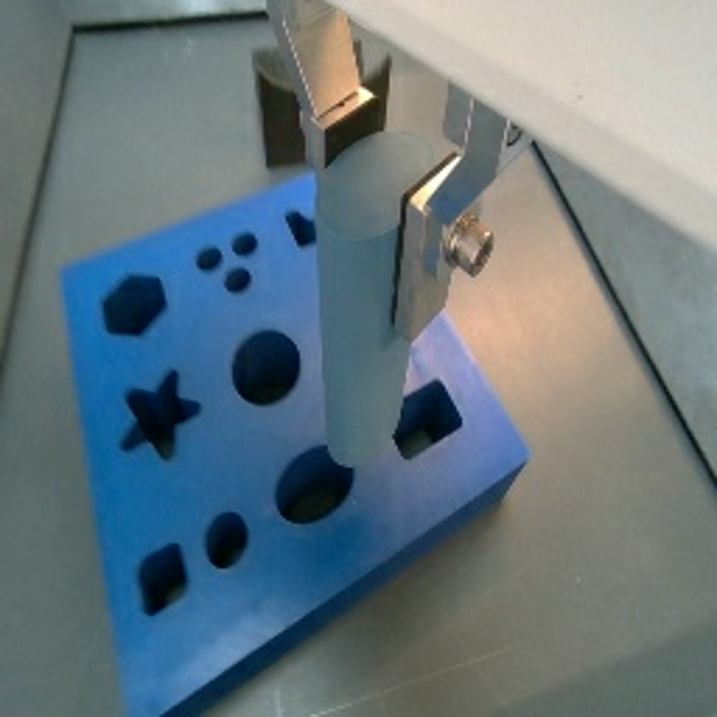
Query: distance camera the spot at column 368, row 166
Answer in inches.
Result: 5.1 in
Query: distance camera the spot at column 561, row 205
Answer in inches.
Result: 17.0 in
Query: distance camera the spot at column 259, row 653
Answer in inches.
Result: 8.5 in
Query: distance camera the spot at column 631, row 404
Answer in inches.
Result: 13.2 in
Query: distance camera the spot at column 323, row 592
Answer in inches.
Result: 8.6 in
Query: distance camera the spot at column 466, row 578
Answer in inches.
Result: 10.7 in
